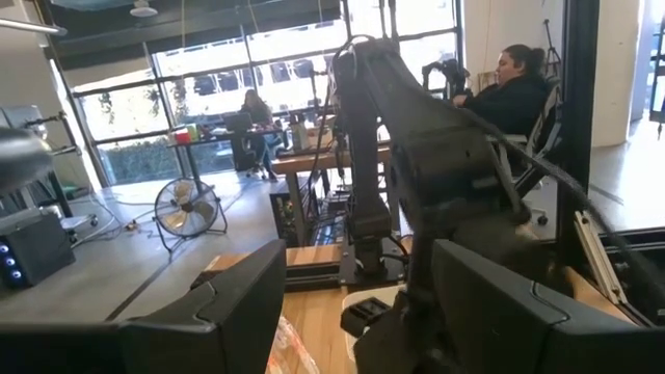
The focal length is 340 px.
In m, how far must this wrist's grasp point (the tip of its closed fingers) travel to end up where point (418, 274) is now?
0.168

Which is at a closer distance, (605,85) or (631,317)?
(631,317)

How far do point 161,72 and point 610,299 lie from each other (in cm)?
507.6

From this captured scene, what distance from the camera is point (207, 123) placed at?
447.2cm

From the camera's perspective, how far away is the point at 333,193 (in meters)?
3.189

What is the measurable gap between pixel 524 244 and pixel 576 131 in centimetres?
45.4

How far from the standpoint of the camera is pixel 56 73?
4.456 metres

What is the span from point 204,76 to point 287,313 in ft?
14.626

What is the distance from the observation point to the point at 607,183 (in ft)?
9.689

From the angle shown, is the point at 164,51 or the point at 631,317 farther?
the point at 164,51

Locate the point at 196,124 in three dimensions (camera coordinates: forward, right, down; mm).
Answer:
(4493, -1845, -887)

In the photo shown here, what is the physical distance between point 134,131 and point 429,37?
13.315 feet

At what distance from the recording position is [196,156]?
15.031 ft

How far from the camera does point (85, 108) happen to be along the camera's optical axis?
4.613 m

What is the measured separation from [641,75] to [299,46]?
3.760 metres

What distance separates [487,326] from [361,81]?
334 millimetres

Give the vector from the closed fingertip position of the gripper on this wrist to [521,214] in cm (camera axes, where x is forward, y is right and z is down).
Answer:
(12.4, 12.0, -0.2)

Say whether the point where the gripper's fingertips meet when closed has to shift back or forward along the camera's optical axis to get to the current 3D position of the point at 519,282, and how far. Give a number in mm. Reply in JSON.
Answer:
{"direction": "back", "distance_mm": 35}

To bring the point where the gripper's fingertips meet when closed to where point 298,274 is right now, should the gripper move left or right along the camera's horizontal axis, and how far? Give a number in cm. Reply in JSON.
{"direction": "left", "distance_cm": 8.6}

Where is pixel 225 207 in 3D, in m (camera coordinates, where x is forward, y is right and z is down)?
(4.084, -1.319, 0.206)

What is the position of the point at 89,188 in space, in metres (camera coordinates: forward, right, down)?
(4.620, -3.395, -0.024)

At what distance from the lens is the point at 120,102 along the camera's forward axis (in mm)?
4565

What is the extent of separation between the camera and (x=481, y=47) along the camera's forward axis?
3712 mm

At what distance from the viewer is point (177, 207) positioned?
3319 mm

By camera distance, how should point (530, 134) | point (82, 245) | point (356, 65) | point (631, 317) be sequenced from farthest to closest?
point (82, 245) > point (530, 134) > point (631, 317) > point (356, 65)

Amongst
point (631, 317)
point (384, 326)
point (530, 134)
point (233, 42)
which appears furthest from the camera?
point (233, 42)

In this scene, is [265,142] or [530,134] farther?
[265,142]
